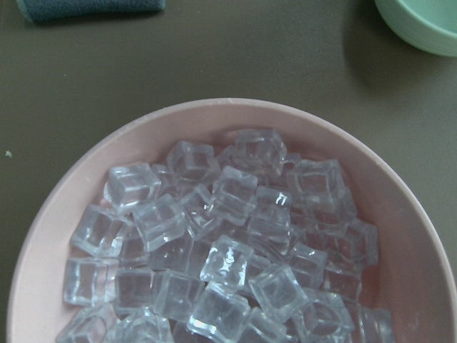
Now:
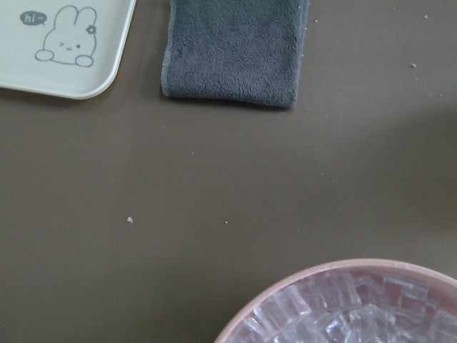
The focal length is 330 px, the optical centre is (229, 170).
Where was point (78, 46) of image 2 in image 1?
out of view
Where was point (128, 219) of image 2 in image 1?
[7, 153]
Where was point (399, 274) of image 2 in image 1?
[230, 115]
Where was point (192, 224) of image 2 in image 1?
[72, 146]
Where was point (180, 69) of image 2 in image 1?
out of view
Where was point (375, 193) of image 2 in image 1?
[257, 80]
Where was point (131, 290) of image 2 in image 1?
[16, 224]
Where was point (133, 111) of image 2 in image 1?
out of view
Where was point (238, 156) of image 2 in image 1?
[112, 69]
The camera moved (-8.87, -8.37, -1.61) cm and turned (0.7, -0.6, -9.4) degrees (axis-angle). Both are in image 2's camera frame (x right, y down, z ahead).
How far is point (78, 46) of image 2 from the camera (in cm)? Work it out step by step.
Same point in image 1: out of view, so can't triangulate
Estimated depth ~ 32.2 cm
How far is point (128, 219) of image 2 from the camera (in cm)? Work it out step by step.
Same point in image 1: (7, 153)
Lens distortion: small
With the camera's turn undone = (7, 153) rotated by (-0.7, 0.6, 9.4) degrees = (18, 122)
Disparity in x = 18 - 128 = -110 px
Pixels from centre = 18 - 229 = -211 px
Depth = (focal length * move right - pixels from centre * move ahead) / disparity = (330 * (-8.87) - (-211) * (-1.61)) / (-110) = (-2927.1 - 339.71) / (-110) = -3266.81 / (-110) = 29.7 cm
